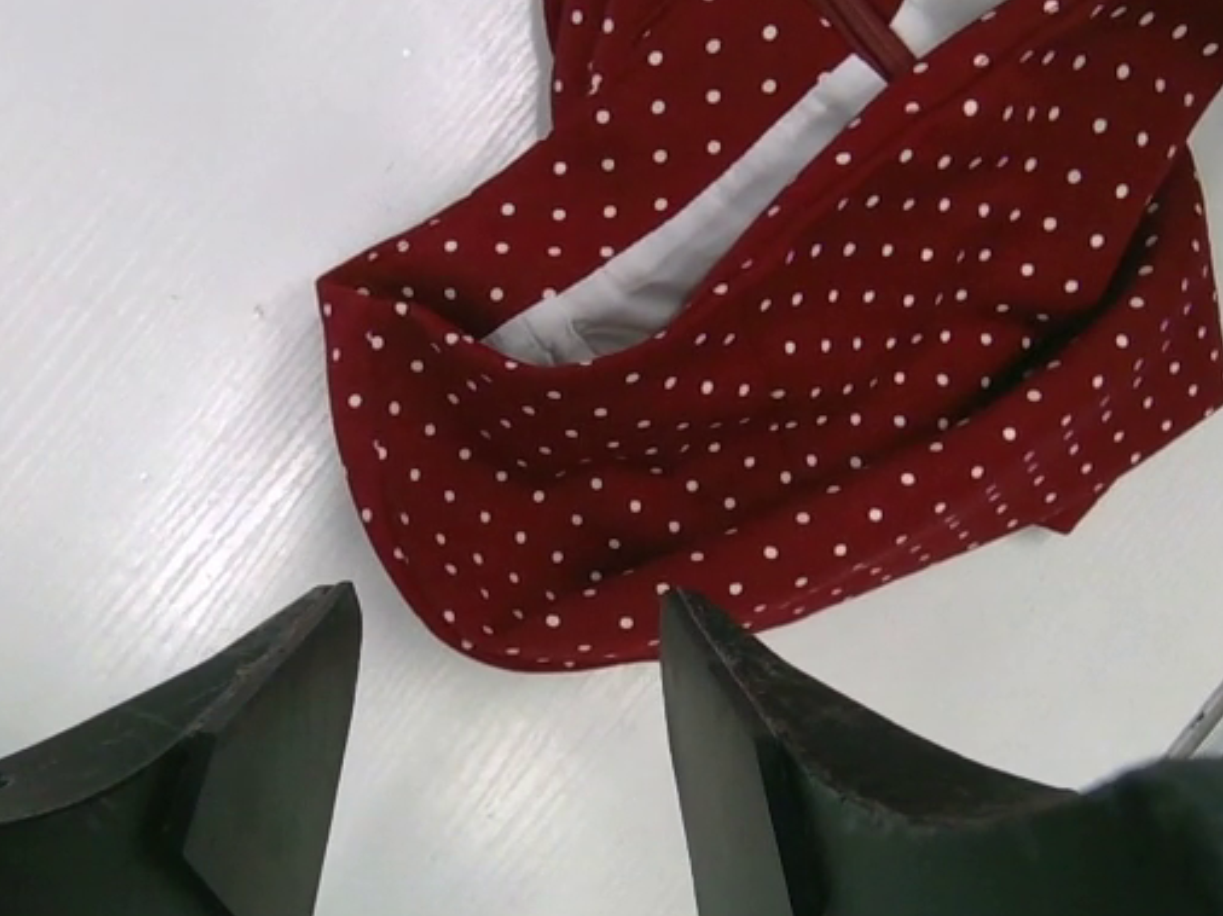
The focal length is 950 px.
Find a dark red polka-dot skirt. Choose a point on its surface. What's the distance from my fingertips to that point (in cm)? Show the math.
Where the fingertips would meet: pixel (506, 605), depth ~ 14.9 cm
Dark red polka-dot skirt: pixel (958, 325), depth ~ 25.1 cm
Ahead = object depth - fingertip depth = 25.1 - 14.9 = 10.2 cm
Right of the fingertips ~ 11.7 cm
Down from the fingertips ~ -6.3 cm
Total distance = sqrt(ahead**2 + right**2 + down**2) = sqrt(10.2**2 + 11.7**2 + (-6.3)**2) = 16.8 cm
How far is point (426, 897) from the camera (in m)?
0.284
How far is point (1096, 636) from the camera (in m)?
0.304
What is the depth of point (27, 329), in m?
0.251
